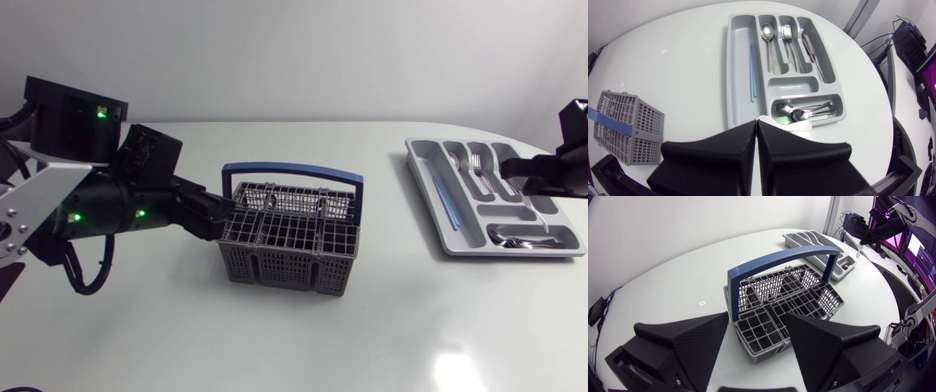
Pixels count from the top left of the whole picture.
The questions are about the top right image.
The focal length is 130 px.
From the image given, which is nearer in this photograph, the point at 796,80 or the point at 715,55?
the point at 796,80

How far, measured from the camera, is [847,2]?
0.519 m

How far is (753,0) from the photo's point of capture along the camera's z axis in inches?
19.65

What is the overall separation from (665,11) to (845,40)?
2.801 feet

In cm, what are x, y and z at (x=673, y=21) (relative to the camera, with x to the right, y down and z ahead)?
(-39.3, -33.4, 42.8)

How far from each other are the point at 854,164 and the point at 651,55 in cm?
74.7

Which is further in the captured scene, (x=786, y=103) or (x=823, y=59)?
(x=823, y=59)

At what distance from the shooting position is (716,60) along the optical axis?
0.361 m

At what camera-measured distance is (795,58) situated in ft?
1.236

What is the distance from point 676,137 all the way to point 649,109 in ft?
0.323

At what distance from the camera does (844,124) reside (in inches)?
12.49

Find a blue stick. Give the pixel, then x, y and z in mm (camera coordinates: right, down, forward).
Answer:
(750,71), at (-29, -70, 349)

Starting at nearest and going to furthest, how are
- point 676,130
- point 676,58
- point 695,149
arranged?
point 695,149
point 676,130
point 676,58

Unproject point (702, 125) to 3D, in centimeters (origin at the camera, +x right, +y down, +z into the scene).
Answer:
(-14.0, 6.8, 29.3)

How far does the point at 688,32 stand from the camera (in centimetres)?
40.0

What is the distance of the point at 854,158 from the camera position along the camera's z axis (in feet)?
0.918

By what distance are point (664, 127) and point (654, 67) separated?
221mm

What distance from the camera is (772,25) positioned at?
0.397 m

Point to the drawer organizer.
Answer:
[732,58]
